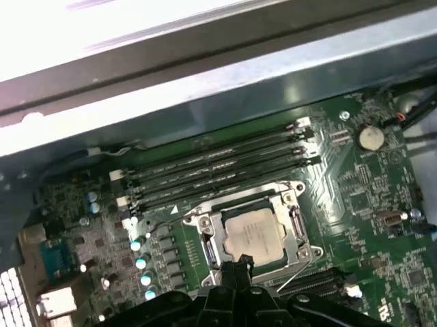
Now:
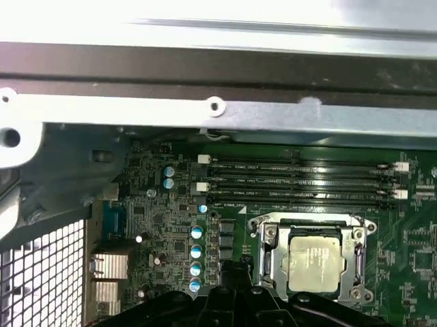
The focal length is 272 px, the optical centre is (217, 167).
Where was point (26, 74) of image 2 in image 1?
out of view
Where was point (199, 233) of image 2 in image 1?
[138, 244]
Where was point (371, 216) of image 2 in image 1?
[296, 176]
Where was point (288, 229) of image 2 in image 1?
[220, 214]
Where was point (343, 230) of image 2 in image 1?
[271, 199]
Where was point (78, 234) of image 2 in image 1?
[11, 283]
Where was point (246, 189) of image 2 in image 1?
[171, 188]
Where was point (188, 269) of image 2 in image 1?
[139, 281]
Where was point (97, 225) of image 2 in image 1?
[36, 268]
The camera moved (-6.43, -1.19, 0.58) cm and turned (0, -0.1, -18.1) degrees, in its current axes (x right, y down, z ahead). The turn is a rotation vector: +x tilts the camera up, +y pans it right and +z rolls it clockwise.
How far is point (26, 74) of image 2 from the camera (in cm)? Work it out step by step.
In image 1: out of view, so can't triangulate
Depth by eye ≈ 6.4 cm
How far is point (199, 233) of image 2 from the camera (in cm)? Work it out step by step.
In image 1: (138, 244)
Lens distortion: small
Without the rotation = (138, 244) rotated by (0, 0.1, 18.1) degrees = (119, 216)
Shift in x = 119 − 199 = -80 px
Pixels from centre = 119 − 217 = -98 px
Depth = (focal length × move right − pixels from centre × move ahead) ÷ shift = (272 × (-6.43) − (-98) × 0.58) ÷ (-80) = (-1748.96 − (-56.84)) ÷ (-80) = -1692.12 ÷ (-80) = 21.2 cm
